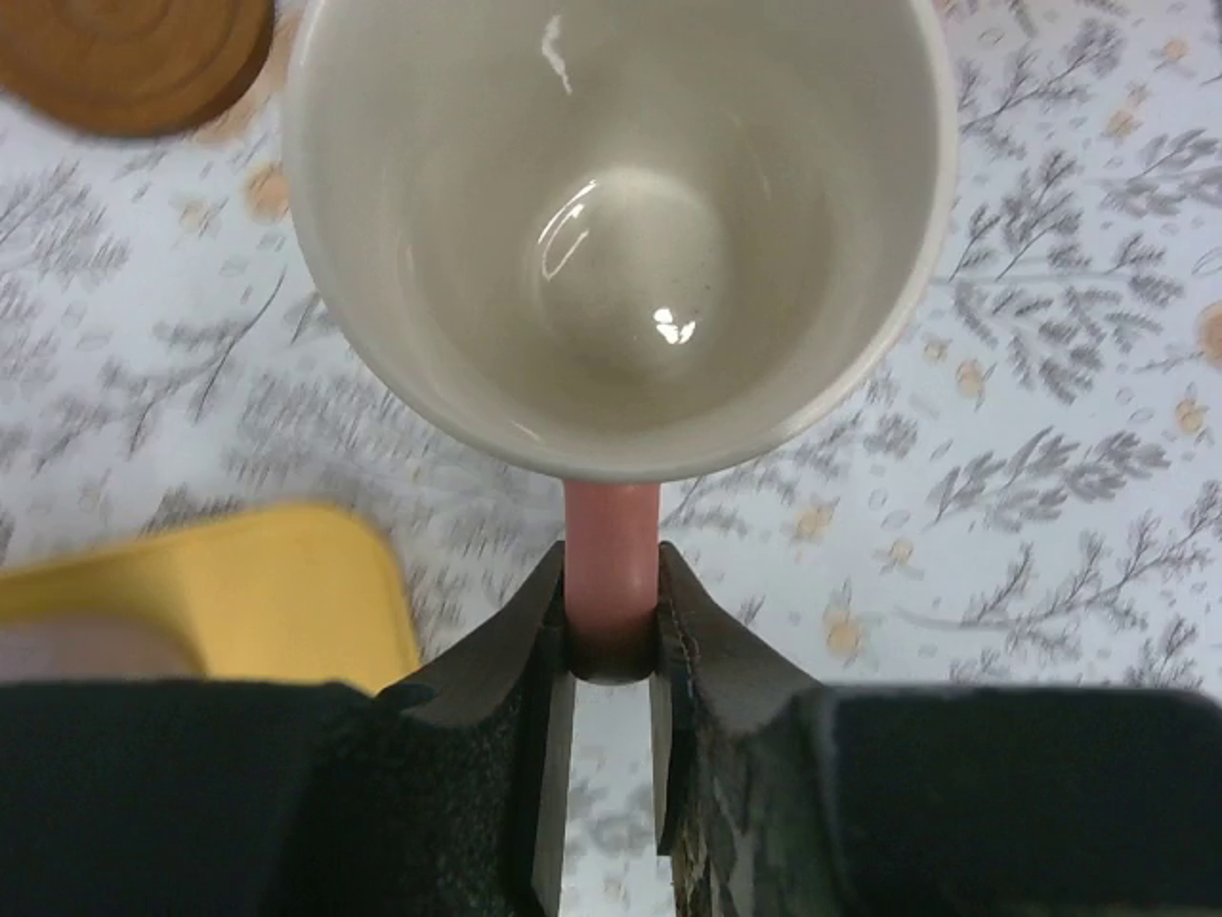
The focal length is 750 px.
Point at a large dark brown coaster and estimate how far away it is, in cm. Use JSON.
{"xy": [121, 67], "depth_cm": 26.6}
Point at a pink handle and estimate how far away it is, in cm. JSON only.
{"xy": [608, 516], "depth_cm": 11.5}
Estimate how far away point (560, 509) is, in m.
0.285
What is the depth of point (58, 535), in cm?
26.7
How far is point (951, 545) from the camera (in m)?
0.301
